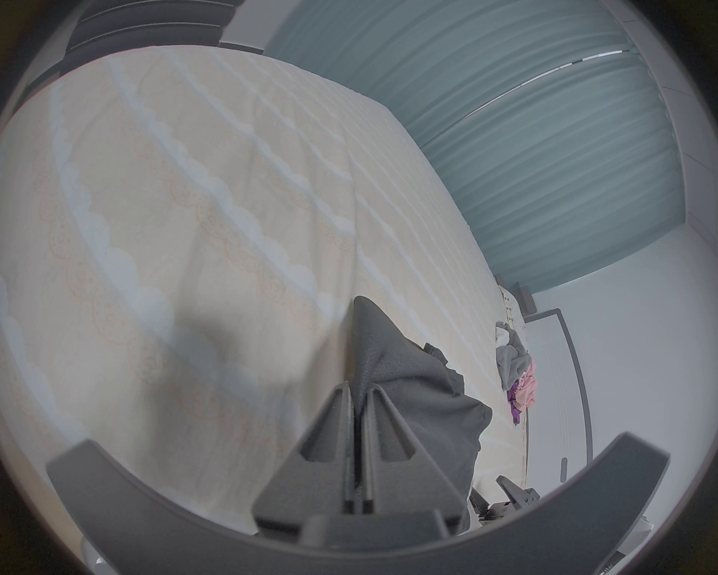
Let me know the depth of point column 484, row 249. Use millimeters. 1503
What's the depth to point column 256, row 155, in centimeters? 13.7
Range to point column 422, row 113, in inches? 39.8
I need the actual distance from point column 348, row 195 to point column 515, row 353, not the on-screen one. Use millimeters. 731
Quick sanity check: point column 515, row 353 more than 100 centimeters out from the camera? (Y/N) N
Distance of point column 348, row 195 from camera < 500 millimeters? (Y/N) Y
